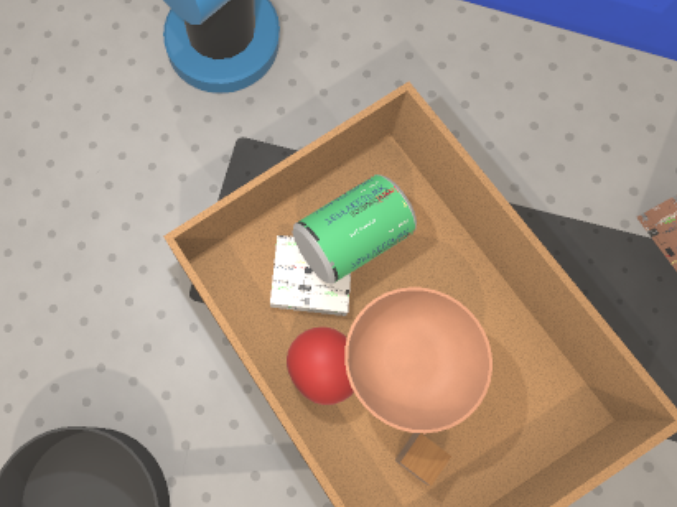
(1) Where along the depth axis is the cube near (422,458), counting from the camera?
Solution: It's about 0.766 metres away.
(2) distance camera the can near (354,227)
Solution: Roughly 0.744 metres.
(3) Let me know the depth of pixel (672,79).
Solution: Maybe 0.926 metres.
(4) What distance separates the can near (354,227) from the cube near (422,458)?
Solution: I get 0.239 metres.
